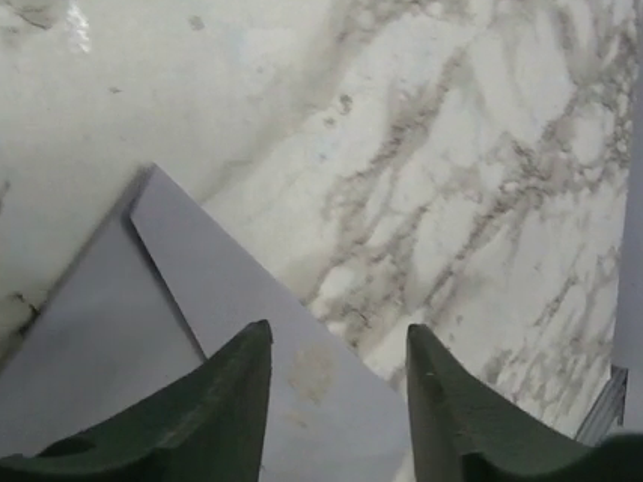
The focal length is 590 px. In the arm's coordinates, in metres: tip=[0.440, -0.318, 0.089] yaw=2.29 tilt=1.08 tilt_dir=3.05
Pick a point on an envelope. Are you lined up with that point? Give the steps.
Envelope: pixel (160, 288)
Where the gripper would land if lowered vertically: (181, 295)
Gap right in the image: about -0.007 m
Gap up in the image: about 0.005 m
Image right, in the arm's axes = (cos(yaw), sin(yaw)) = (cos(2.29), sin(2.29)) = (-0.659, 0.752)
Image up, in the arm's axes = (-sin(yaw), cos(yaw)) = (-0.752, -0.659)
Move = gap right * image right + gap up * image up = -0.007 * (-0.659, 0.752) + 0.005 * (-0.752, -0.659) = (0.001, -0.009) m
Goal = tip + move = (0.440, -0.318) + (0.001, -0.009) = (0.441, -0.327) m
Length of the move = sqrt(0.001^2 + (-0.009)^2) = 0.009 m
Lined up (within 0.02 m)? 0.009 < 0.02, so yes
